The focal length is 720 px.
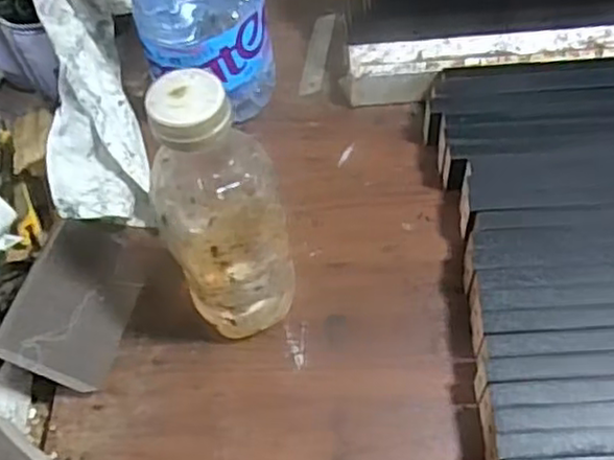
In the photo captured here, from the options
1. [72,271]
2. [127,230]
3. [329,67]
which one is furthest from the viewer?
[329,67]

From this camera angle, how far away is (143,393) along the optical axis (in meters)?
0.490

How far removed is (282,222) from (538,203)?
194mm

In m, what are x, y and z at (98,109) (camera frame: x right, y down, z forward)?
(-0.152, -0.088, 0.534)

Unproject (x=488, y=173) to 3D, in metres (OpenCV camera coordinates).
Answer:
(0.132, -0.042, 0.523)

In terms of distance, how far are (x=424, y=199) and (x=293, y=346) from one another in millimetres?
157

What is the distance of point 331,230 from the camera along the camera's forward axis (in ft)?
1.828

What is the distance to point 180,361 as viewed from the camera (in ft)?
1.644

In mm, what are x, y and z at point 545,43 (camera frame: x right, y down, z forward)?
(198, -154, 589)

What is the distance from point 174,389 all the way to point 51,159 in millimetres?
199

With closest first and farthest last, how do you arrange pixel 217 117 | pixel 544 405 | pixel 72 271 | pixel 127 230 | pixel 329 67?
pixel 217 117
pixel 544 405
pixel 72 271
pixel 127 230
pixel 329 67

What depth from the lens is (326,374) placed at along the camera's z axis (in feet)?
1.609

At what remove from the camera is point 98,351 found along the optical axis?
48.1 centimetres

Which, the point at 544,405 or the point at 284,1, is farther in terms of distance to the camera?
the point at 284,1

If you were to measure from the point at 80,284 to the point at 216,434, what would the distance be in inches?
5.28

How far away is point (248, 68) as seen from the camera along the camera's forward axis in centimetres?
56.9

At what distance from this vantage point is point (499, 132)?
53.9 cm

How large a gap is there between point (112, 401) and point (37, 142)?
0.211 meters

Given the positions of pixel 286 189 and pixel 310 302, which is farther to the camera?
pixel 286 189

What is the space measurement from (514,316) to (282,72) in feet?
1.005

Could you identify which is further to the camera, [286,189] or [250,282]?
[286,189]

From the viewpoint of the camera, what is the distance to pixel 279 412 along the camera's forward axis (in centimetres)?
47.8

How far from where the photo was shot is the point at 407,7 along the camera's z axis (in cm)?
56.7
